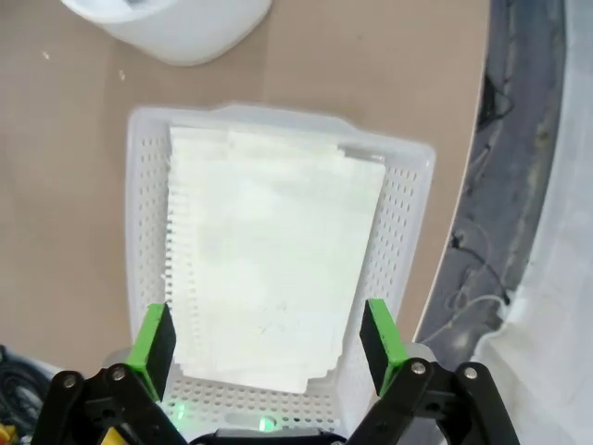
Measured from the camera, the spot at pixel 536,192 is 1231 mm away.
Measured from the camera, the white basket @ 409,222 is 241 mm away.
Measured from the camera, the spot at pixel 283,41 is 258 mm away.
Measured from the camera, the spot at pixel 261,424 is 303 mm away.
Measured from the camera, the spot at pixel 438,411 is 88 mm away.
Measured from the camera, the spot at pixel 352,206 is 298 mm away.
